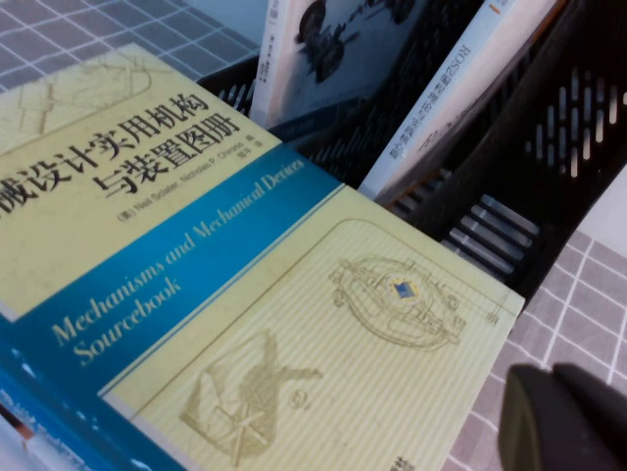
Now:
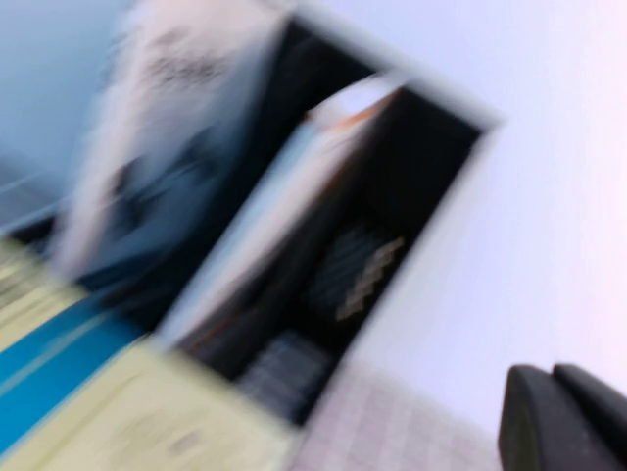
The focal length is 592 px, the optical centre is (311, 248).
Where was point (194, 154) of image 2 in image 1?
out of view
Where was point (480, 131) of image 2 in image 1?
out of view
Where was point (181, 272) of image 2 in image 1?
[374, 126]
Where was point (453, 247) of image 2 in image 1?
out of view
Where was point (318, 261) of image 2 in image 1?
[530, 118]
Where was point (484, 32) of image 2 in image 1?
out of view
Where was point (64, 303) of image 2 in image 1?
[259, 151]
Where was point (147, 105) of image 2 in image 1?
out of view
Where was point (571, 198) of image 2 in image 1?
out of view
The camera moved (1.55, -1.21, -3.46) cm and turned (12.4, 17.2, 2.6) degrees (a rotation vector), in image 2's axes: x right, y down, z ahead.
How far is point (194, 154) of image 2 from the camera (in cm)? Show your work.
In image 1: out of view, so can't triangulate
Estimated depth ~ 51.3 cm
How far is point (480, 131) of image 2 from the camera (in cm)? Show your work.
In image 1: out of view, so can't triangulate
Estimated depth ~ 52.8 cm
